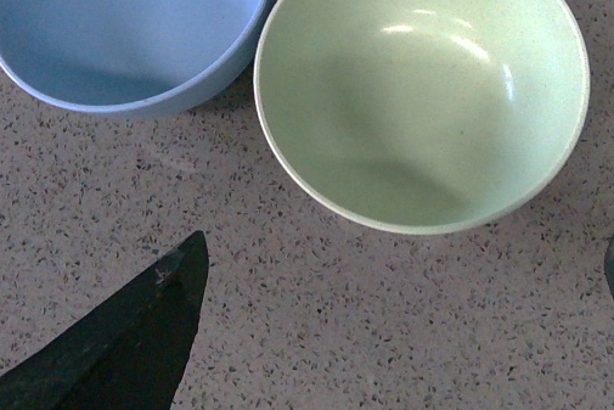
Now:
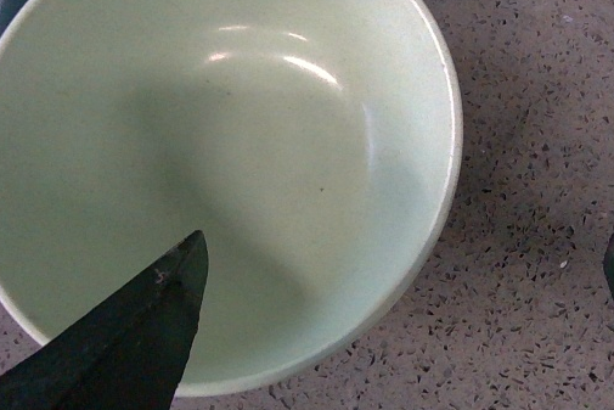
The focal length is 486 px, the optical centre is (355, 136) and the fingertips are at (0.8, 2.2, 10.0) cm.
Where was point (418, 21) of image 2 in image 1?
[557, 10]
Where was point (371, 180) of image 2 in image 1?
[502, 129]
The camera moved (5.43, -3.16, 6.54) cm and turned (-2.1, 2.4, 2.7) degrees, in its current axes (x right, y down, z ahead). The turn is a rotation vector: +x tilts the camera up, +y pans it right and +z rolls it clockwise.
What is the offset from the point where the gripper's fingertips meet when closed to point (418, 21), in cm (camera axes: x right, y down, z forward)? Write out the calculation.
Match in image 1: (557, 10)
Lens distortion: small
Without the rotation = (557, 10) rotated by (2.1, -2.4, -2.7) degrees = (529, -16)
Parallax in x = 529 - 418 = 111 px
Pixels from centre = 529 - 355 = 174 px
Depth = (focal length · move right - pixels from centre · move ahead) / parallax = (486 · 5.43 - 174 · 6.54) / 111 = (2638.98 - 1137.96) / 111 = 1501.02 / 111 = 13.5 cm
Right of the camera = (x - centre x) · depth / focal length = (418 - 355) · 13.5 / 486 = 1.8 cm
Down from the camera = (y - centre y) · depth / focal length = (21 - 136) · 13.5 / 486 = -3.2 cm
Offset = (right, down, depth) - fingertips = (1.8, -3.2, 13.5) - (0.8, 2.2, 10.0) = (1.0, -5.4, 3.5) cm
Would closing now pinch that exact spot? no
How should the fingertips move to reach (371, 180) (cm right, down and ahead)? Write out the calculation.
Match in image 1: (502, 129)
Lens distortion: small
Without the rotation = (502, 129) rotated by (2.1, -2.4, -2.7) degrees = (479, 105)
Parallax in x = 479 - 371 = 108 px
Pixels from centre = 479 - 355 = 124 px
Depth = (focal length · move right - pixels from centre · move ahead) / parallax = (486 · 5.43 - 124 · 6.54) / 108 = (2638.98 - 810.96) / 108 = 1828.02 / 108 = 16.9 cm
Right of the camera = (x - centre x) · depth / focal length = (371 - 355) · 16.9 / 486 = 0.6 cm
Down from the camera = (y - centre y) · depth / focal length = (180 - 136) · 16.9 / 486 = 1.5 cm
Offset = (right, down, depth) - fingertips = (0.6, 1.5, 16.9) - (0.8, 2.2, 10.0) = (-0.2, -0.7, 6.9) cm
Would closing now pinch that exact spot? no
